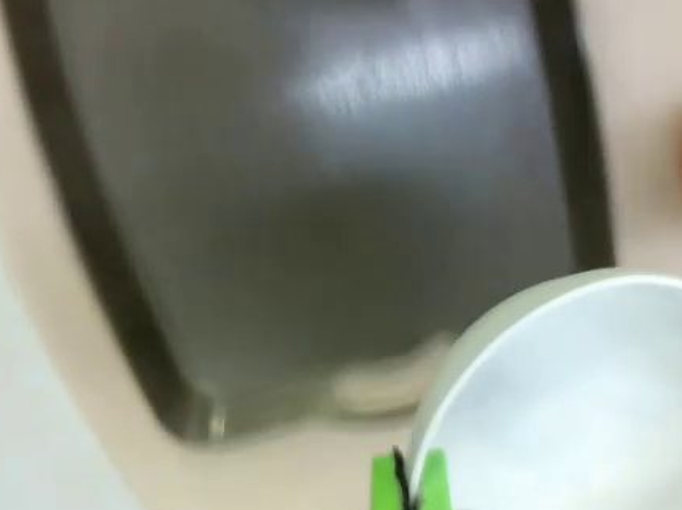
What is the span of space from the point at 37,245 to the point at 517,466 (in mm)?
272

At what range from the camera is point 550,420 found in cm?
14.8

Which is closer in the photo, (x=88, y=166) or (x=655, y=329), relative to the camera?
(x=655, y=329)

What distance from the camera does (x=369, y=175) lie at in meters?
0.306

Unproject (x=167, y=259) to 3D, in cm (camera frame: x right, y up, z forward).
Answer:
(-9.6, -0.2, 30.9)

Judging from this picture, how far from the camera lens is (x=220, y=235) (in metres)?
0.309

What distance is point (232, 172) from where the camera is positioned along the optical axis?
0.977 ft

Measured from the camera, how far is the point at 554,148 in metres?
0.312

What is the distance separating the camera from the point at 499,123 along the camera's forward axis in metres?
0.306

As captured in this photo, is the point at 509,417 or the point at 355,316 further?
the point at 355,316

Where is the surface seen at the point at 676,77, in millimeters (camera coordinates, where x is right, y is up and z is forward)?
(215, 117, 316)

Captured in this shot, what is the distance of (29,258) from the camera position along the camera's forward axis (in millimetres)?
296

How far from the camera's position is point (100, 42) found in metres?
0.264

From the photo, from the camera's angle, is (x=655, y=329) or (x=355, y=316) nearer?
(x=655, y=329)

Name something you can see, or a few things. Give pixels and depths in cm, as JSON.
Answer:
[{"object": "white bowl", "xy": [593, 415], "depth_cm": 14.9}]

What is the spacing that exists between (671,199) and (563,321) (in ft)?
0.900

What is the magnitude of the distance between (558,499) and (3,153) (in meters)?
0.304

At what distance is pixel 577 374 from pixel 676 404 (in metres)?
0.037
